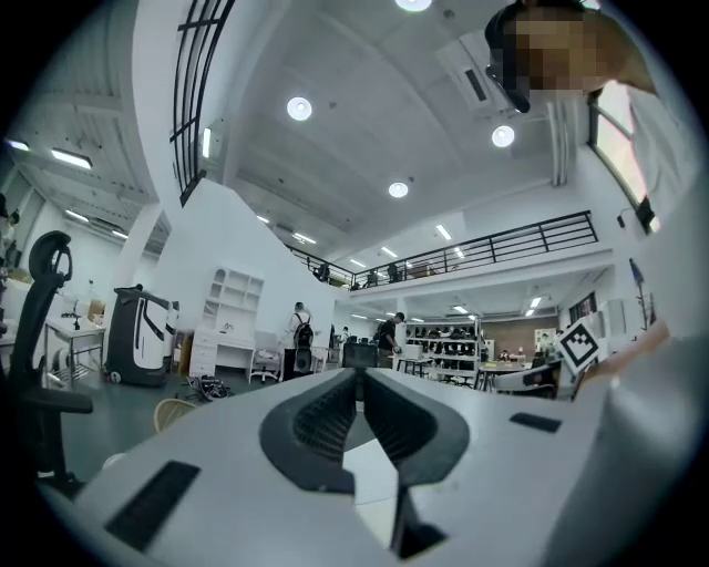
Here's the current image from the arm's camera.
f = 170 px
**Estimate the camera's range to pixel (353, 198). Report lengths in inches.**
239.9 inches

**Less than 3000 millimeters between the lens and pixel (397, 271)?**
no

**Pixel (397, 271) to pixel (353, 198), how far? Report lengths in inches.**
130.6 inches

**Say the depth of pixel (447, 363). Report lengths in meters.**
4.195 meters

